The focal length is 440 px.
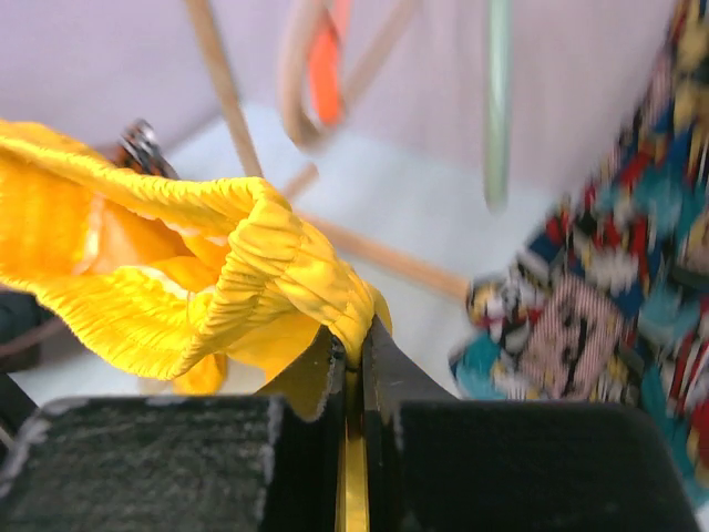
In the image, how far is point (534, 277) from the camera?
536mm

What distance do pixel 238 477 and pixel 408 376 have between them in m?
0.06

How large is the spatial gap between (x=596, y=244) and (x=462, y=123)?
1.215 ft

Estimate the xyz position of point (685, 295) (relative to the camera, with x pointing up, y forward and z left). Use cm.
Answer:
(-1.8, 28.9, -22.0)

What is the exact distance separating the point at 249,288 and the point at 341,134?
82.9cm

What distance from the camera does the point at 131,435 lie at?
0.108 feet

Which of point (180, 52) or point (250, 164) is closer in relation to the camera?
point (250, 164)

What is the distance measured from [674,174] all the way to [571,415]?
1.248 feet

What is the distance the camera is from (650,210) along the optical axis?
35.8cm

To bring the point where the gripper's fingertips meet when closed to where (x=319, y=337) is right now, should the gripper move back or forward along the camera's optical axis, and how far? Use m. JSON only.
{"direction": "back", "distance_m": 0.034}

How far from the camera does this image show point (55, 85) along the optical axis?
0.73 metres

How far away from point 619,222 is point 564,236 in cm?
9.7

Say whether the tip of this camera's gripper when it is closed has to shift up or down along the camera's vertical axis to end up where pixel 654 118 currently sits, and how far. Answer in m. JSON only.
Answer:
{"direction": "up", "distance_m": 0.141}

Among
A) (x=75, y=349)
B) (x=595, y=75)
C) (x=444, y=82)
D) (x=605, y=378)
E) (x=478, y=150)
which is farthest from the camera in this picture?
(x=478, y=150)

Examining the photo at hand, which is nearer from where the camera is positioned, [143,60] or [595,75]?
[595,75]

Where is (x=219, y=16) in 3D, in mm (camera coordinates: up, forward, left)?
(518, 879, 286)

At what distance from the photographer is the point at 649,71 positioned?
20.36 inches

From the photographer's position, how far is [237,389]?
52.0cm

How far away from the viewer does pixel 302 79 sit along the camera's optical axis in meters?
0.23

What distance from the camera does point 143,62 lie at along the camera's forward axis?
829mm

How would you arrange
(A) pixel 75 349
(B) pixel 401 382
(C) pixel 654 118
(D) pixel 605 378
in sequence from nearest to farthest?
(B) pixel 401 382 → (C) pixel 654 118 → (D) pixel 605 378 → (A) pixel 75 349

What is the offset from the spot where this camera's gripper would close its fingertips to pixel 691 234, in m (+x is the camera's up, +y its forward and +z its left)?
(0.040, 0.143, -0.228)

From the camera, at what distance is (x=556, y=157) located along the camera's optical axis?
2.199ft

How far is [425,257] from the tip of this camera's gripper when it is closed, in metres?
0.53

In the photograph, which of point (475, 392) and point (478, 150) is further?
point (478, 150)

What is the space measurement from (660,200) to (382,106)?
54.9 cm

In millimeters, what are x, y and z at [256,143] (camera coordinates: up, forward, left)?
(266, 918, 219)
